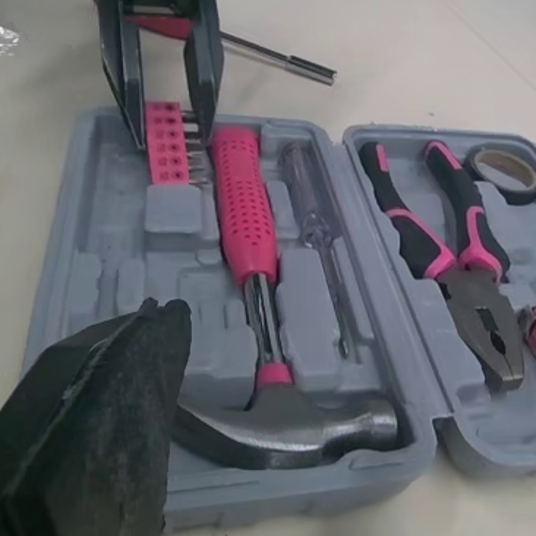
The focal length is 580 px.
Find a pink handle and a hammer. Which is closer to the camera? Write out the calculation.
Pink handle: at (246, 224), depth: about 23.3 cm
Hammer: at (283, 431), depth: about 17.2 cm
Comparison: 17.2 < 23.3
Answer: hammer
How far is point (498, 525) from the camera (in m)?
0.181
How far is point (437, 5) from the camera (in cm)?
56.4
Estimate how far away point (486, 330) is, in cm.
22.2
